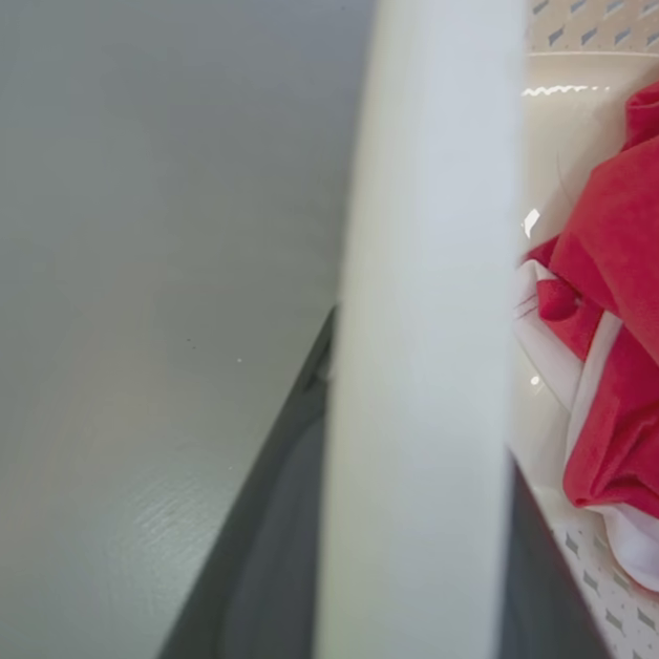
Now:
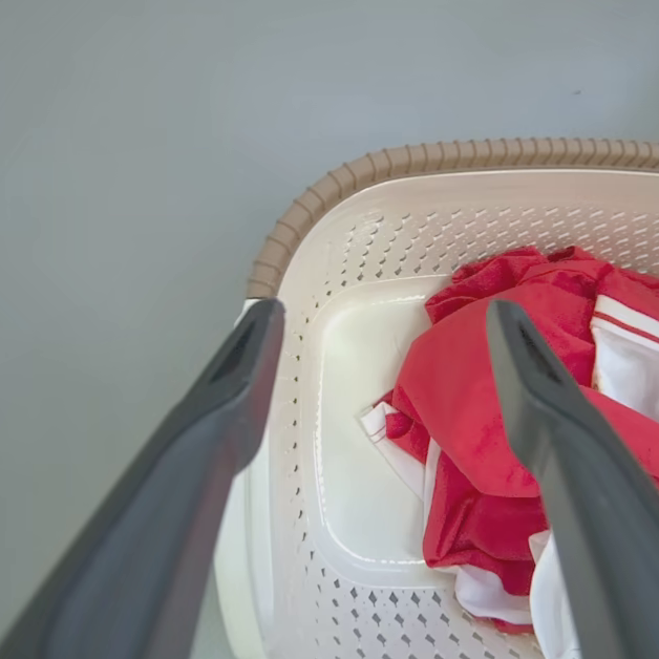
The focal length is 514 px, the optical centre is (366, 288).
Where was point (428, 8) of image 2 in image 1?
out of view
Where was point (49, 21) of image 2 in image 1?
out of view
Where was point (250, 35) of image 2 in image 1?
out of view
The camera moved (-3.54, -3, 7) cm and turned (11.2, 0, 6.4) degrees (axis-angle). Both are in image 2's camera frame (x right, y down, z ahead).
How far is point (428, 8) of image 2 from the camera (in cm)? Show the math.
In image 1: out of view, so can't triangulate
Estimated depth ≈ 35.9 cm
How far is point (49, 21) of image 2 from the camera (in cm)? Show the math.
In image 1: out of view, so can't triangulate
Estimated depth ≈ 30.8 cm
